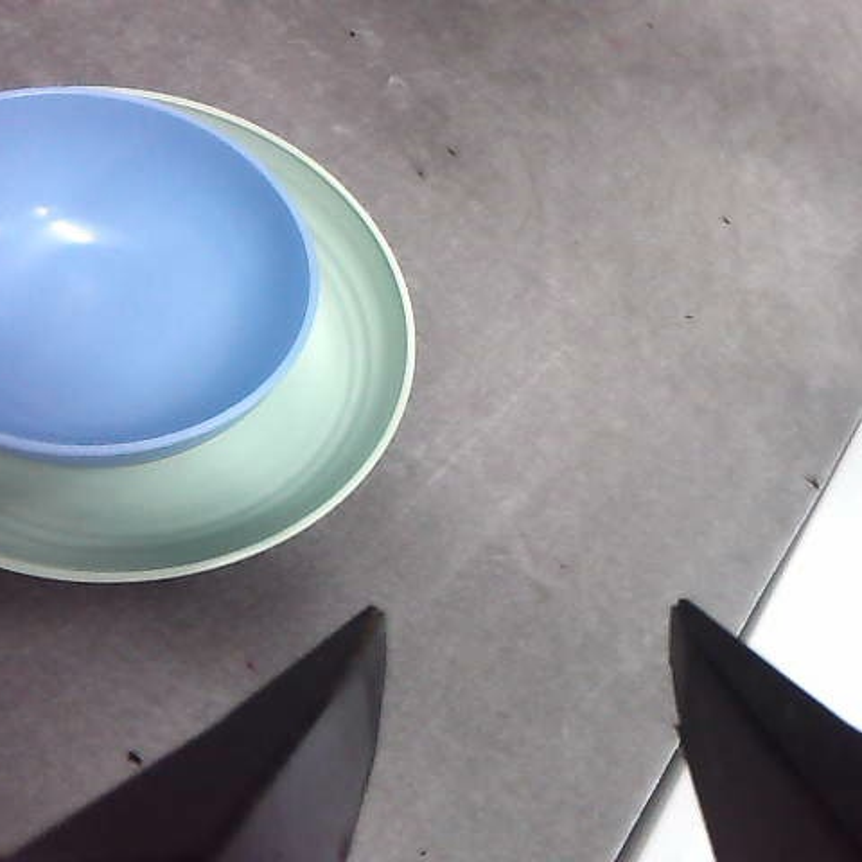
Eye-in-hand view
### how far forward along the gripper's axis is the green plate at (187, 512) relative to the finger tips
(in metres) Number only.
0.141

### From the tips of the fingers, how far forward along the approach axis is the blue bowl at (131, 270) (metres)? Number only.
0.188

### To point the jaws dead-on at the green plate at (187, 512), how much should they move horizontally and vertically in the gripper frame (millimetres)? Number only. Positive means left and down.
115, 50

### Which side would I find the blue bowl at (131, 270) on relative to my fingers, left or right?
left

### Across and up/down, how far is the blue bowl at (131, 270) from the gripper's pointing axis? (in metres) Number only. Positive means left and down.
0.143, -0.023

